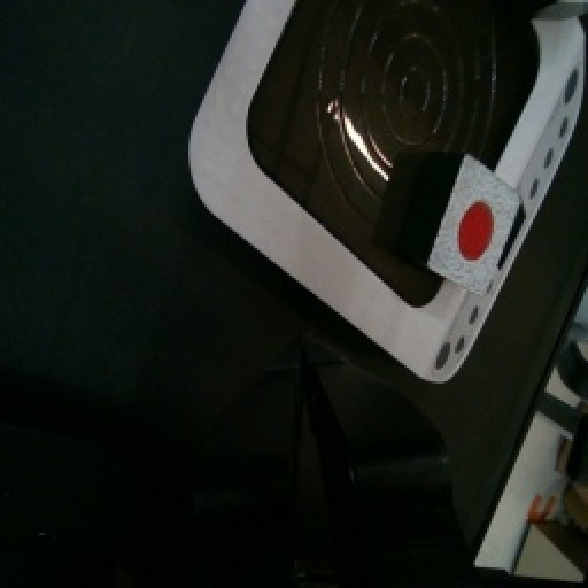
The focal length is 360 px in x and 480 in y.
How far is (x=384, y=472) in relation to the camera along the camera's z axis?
7.1 centimetres

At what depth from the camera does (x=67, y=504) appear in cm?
14.7

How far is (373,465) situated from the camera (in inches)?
2.82

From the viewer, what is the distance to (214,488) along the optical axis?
0.07 meters

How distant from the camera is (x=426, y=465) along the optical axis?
72 mm
